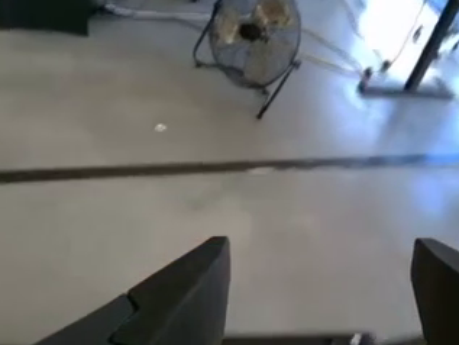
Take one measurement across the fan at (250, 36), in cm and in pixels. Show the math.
Real span ≈ 51.5 cm
Edge pixels: (213, 9), (294, 68)
Apparent span = √((294 − 213)² + (68 − 9)²) = 100 px
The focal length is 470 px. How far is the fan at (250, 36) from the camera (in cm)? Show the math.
Distance = focal length × real span / apparent span = 470 × 51.5 / 100 = 242.1 cm
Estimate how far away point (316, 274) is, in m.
1.73
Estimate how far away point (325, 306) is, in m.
1.64
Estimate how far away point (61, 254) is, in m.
1.50
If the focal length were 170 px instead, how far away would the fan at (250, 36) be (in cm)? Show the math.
Distance = focal length × real span / apparent span = 170 × 51.5 / 100 = 87.5 cm
